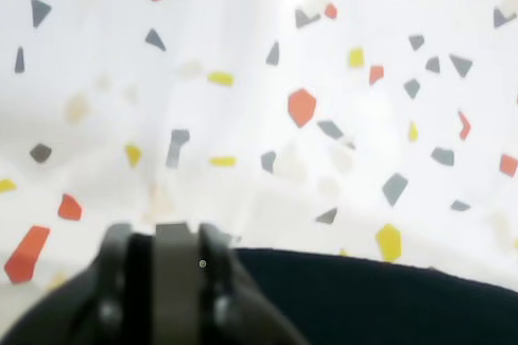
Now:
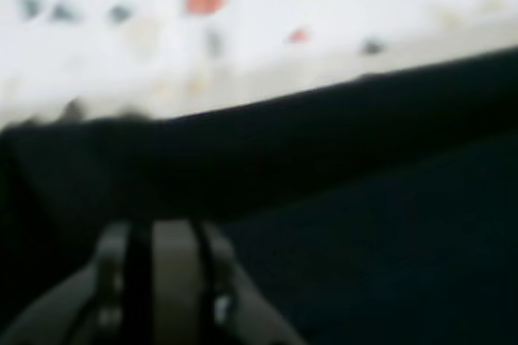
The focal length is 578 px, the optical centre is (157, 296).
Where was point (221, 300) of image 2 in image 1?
on the gripper
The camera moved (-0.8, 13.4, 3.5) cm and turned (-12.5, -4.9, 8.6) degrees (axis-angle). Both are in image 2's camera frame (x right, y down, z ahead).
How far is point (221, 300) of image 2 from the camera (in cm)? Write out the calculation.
Same point in image 1: it moves with the camera, so can't triangulate
Estimated depth ≈ 9.9 cm
